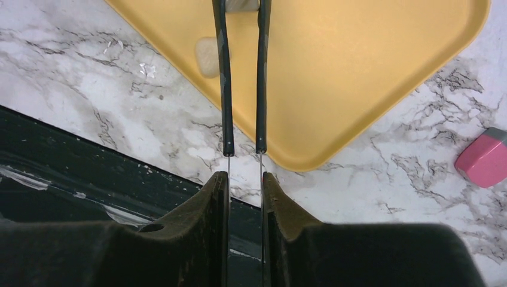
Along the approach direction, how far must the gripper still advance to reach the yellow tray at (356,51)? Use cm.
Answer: 12.6 centimetres
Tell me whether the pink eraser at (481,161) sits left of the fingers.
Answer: nope
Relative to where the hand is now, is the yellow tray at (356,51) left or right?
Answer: right
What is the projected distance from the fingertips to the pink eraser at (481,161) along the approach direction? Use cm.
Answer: 6.7 centimetres
